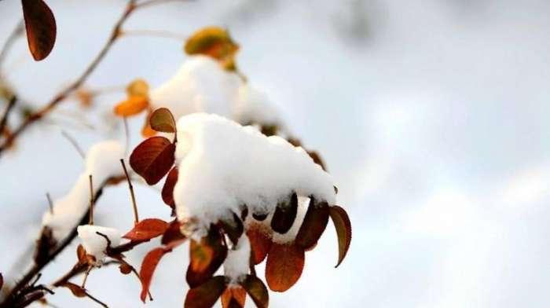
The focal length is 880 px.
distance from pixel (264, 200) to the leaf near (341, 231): 1.6 inches
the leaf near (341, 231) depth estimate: 15.2 inches
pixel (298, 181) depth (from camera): 14.9 inches
